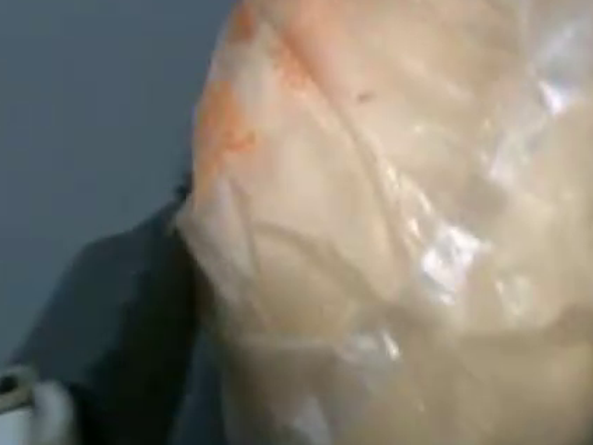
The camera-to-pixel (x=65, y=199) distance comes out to 13.9 cm.
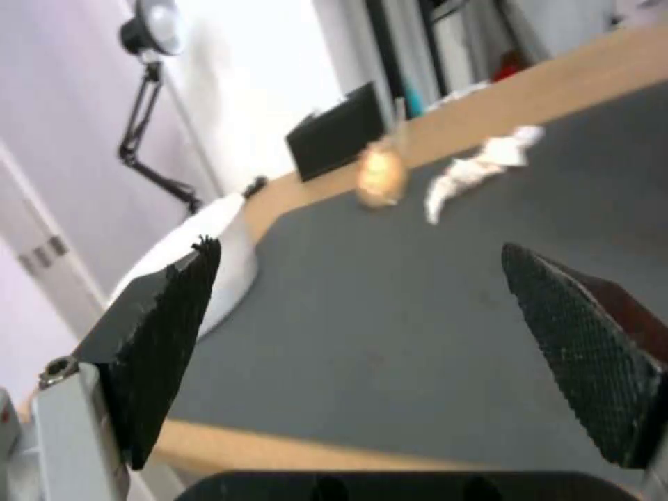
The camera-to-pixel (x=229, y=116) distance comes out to 100.2 cm.
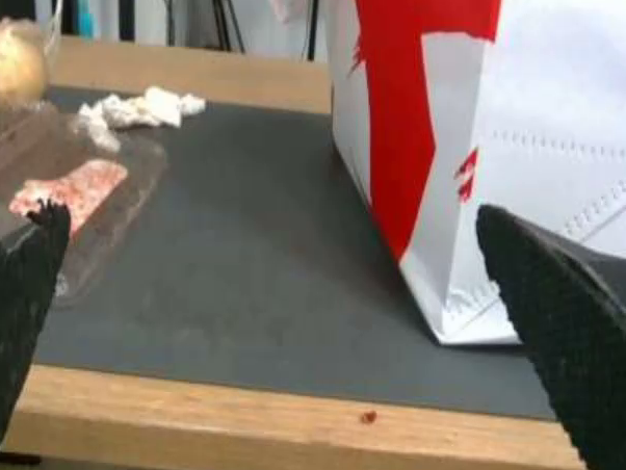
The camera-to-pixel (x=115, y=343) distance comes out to 27.3 cm.
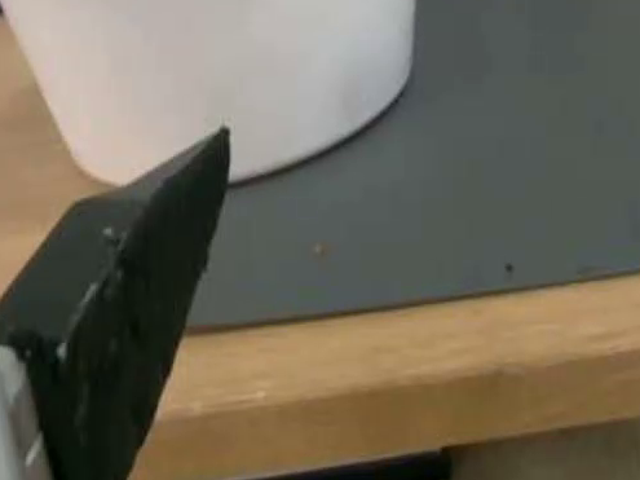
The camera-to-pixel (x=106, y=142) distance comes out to 29.6 cm.
